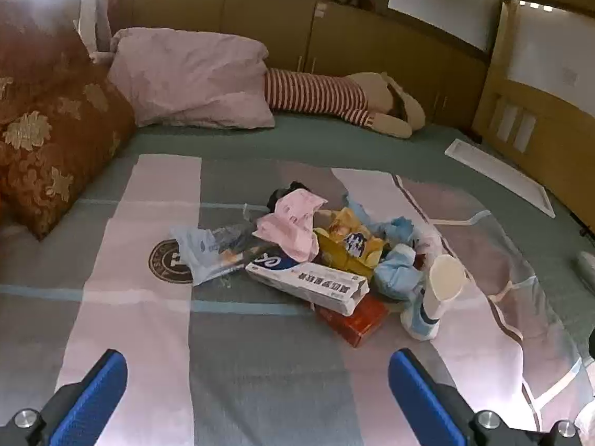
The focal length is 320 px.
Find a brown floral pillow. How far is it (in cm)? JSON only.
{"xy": [19, 109], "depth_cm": 33.9}
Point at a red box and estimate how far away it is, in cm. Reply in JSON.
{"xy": [354, 322], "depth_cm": 32.0}
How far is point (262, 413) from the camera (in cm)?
25.5
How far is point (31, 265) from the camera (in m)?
0.343
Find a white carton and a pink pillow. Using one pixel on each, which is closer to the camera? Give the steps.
White carton: at (307, 285), depth ~ 31.6 cm
Pink pillow: at (191, 78), depth ~ 75.7 cm
Compare the depths: 31.6 < 75.7
Answer: white carton
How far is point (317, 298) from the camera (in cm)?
31.5
